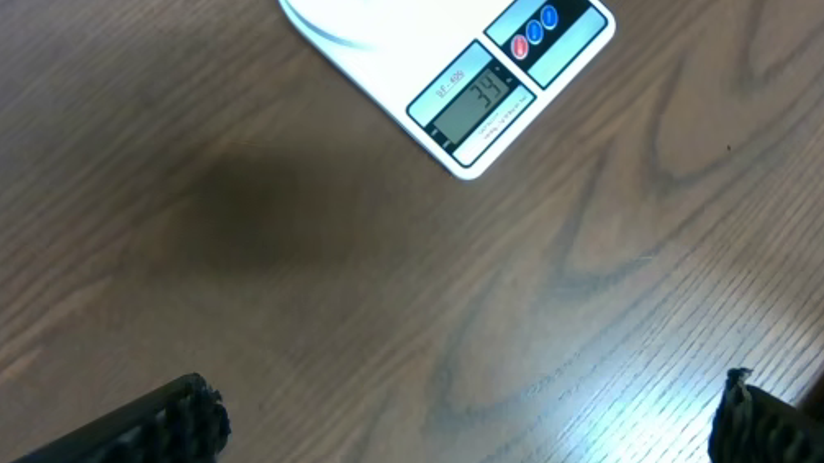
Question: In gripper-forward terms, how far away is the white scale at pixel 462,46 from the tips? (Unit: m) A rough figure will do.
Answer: 0.29 m

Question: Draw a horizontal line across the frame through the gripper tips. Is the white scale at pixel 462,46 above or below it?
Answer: above

